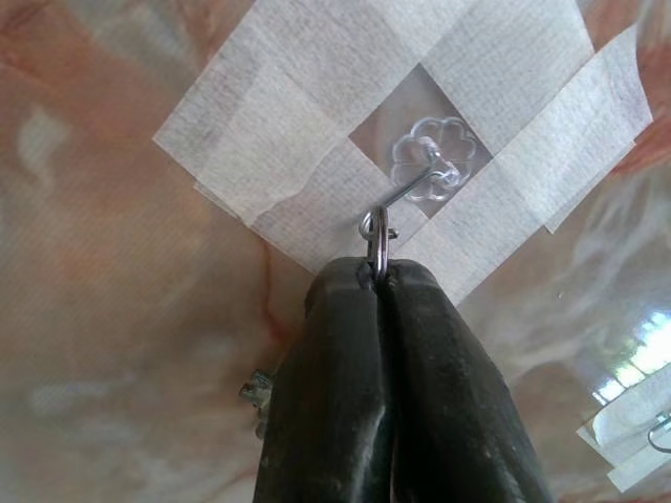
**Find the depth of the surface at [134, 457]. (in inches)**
About 5.2 in

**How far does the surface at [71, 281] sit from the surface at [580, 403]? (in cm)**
About 19.4 cm

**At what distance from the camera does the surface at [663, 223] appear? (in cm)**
About 13.9 cm

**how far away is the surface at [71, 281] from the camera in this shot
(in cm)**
About 10.0 cm

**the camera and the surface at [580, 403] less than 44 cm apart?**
Yes

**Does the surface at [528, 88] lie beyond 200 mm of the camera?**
No

